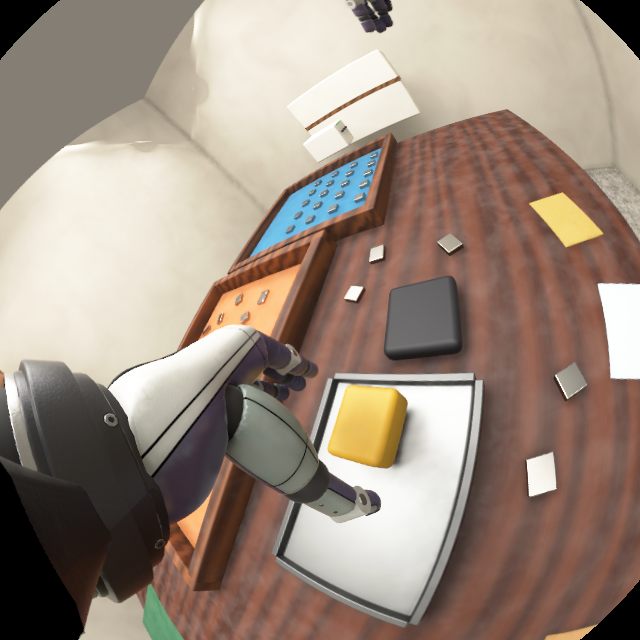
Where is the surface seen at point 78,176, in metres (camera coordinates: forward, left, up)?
(0.950, 1.732, 1.029)

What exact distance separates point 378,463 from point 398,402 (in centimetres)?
6.0

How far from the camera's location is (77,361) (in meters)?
1.005

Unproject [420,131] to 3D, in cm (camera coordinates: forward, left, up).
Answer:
(124.6, -68.0, 127.6)

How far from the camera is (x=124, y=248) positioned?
1301 mm

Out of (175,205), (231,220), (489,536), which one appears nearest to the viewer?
(489,536)

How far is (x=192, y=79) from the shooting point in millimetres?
1117

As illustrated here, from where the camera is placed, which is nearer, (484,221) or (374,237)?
(484,221)

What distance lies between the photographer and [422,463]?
0.666 feet

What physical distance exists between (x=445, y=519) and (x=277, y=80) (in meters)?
2.131

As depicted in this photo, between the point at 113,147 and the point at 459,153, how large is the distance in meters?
2.289

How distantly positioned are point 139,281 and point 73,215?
73.7 centimetres

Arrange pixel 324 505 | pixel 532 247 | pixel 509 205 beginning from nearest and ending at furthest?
pixel 324 505
pixel 532 247
pixel 509 205

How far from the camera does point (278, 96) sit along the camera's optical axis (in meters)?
1.254

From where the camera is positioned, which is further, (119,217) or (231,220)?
(231,220)

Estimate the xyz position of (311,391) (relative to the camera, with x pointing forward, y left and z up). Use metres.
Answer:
(0.370, 0.013, -0.110)

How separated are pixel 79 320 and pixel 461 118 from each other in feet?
9.055

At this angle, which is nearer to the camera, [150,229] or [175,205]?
[150,229]

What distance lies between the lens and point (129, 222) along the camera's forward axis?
132.1cm

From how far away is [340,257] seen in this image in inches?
20.85

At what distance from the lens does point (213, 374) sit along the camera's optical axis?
74mm

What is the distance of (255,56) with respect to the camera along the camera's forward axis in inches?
38.06

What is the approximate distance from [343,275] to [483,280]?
26.9cm
